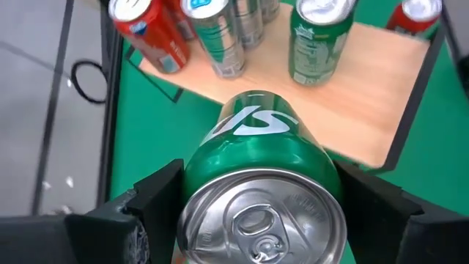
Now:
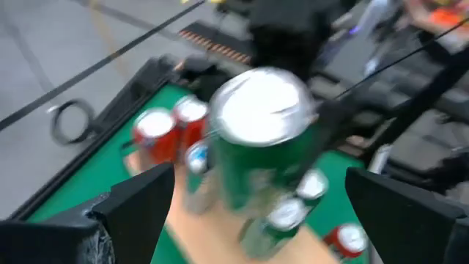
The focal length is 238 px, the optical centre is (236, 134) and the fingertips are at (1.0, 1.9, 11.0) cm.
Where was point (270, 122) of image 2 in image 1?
out of view
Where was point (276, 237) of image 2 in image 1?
[329, 42]
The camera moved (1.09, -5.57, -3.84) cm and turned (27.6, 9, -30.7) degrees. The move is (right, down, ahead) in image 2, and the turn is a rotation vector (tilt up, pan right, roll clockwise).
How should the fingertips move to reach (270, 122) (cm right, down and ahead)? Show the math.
Same point in image 1: out of view, so can't triangulate
Depth by eye ≈ 13.0 cm
Right of the camera = (x - centre x) × depth / focal length = (270 - 236) × 13.0 / 238 = 1.9 cm
Down from the camera = (y - centre y) × depth / focal length = (122 - 134) × 13.0 / 238 = -0.7 cm
From the fingertips = (right, down, depth) - fingertips = (1.9, -0.7, 13.0) - (1.0, 1.9, 11.0) = (0.9, -2.6, 2.0) cm
Would the fingertips close on that exact spot? no
